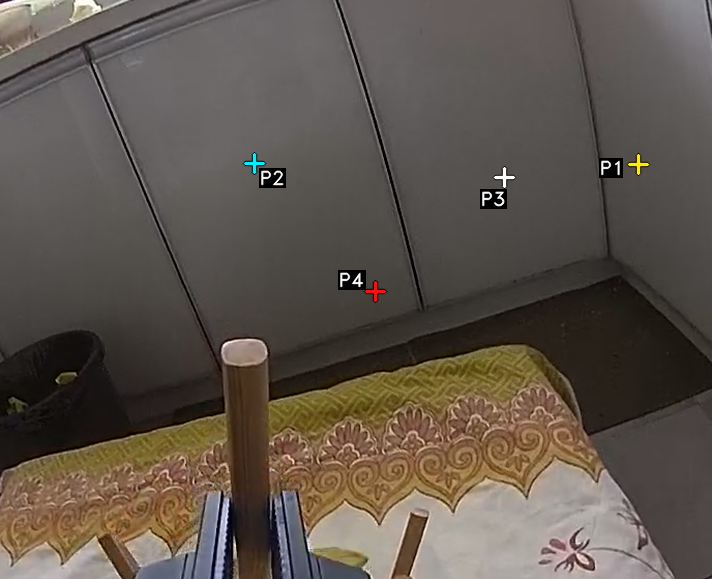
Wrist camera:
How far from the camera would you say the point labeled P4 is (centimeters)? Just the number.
118.5
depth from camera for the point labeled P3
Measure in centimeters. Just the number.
112.9
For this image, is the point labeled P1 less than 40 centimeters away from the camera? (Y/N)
N
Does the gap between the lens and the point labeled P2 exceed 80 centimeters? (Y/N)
Y
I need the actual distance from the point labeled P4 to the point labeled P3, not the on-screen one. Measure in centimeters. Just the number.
32.0
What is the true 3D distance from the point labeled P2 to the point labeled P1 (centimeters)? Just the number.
65.1
